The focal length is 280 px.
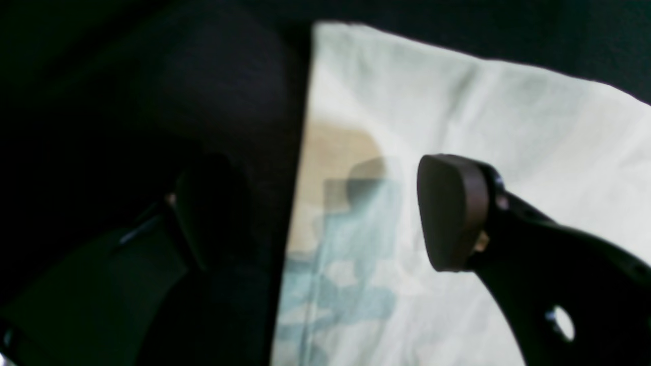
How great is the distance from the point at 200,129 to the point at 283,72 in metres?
0.047

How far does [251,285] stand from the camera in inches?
5.55

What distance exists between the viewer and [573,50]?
136 millimetres

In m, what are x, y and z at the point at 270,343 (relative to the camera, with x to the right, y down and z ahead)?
(-0.032, 0.083, 0.146)

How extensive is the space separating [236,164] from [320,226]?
5.1cm

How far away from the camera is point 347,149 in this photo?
0.134 meters

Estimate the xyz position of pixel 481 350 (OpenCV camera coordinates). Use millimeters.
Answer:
(84, 92, 153)

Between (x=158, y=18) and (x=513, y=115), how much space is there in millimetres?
174

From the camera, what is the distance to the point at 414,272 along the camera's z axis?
0.473ft

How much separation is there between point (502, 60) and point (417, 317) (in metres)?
0.138

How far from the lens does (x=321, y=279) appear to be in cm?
14.2

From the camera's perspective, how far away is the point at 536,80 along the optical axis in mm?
136

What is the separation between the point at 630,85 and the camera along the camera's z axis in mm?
140

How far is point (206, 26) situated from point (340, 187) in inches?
3.78

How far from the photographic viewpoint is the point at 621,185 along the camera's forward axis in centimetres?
14.7

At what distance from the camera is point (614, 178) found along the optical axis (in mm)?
146

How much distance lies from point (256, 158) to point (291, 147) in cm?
1.7

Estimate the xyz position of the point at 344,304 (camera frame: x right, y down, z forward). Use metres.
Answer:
(0.007, 0.062, 0.144)
